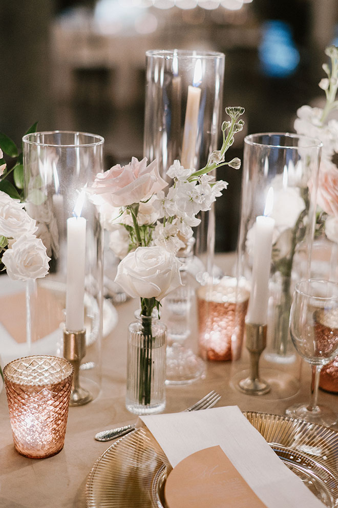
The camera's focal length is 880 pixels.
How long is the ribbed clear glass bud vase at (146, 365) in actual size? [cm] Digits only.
10.3

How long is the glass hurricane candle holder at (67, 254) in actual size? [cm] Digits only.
29.0

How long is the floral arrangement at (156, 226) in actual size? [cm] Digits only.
30.3

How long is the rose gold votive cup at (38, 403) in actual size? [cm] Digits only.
9.8

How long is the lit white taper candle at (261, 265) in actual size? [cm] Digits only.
15.3

